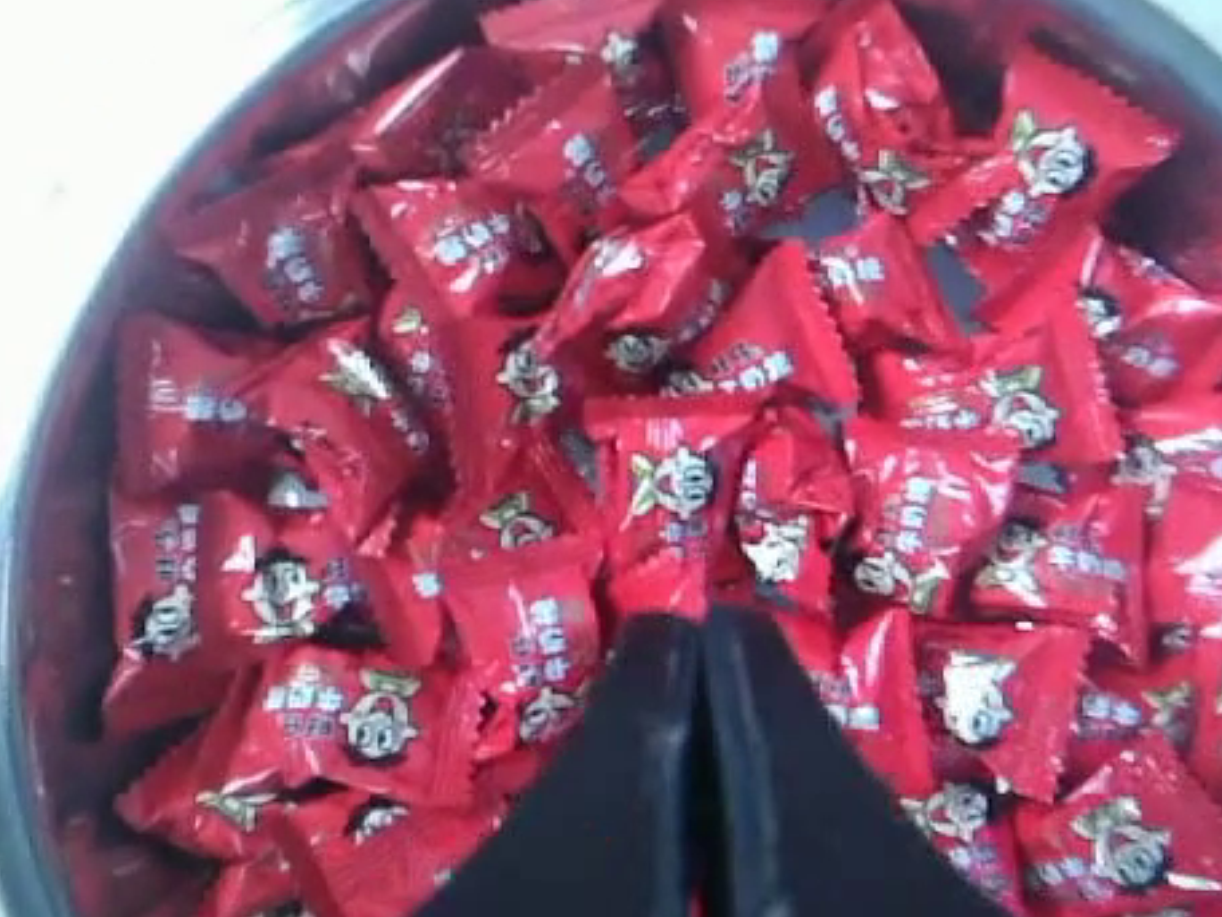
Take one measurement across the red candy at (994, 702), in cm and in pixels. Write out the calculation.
Physical size ≈ 2.5 cm
Edge pixels: (920, 687), (1070, 718)
Size in the image = √((1070 − 920)² + (718 − 687)²) = 153 px
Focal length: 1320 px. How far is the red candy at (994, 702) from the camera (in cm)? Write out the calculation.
Depth = focal length × physical size ÷ size in the image = 1320 × 2.5 ÷ 153 = 21.6 cm
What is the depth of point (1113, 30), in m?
0.21
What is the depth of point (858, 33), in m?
0.23
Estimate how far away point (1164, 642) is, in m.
0.23
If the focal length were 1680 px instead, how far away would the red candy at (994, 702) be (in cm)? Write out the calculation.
Depth = focal length × physical size ÷ size in the image = 1680 × 2.5 ÷ 153 = 27.5 cm
